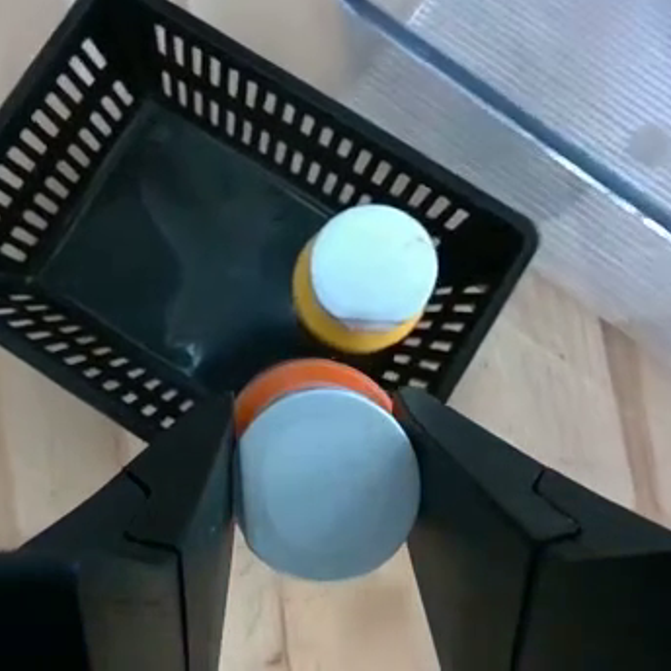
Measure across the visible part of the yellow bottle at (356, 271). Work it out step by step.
True size ≈ 2.8 cm
Edge pixels: (314, 237), (418, 320)
Apparent size = √((418 − 314)² + (320 − 237)²) = 133 px
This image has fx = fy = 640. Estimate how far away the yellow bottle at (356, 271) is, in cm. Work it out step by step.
Depth = focal length × true size / apparent size = 640 × 2.8 / 133 = 13.5 cm
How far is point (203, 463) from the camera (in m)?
0.078
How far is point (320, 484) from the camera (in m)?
0.087
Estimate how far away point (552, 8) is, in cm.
24.3
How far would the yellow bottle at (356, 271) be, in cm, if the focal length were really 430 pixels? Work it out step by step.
Depth = focal length × true size / apparent size = 430 × 2.8 / 133 = 9.1 cm
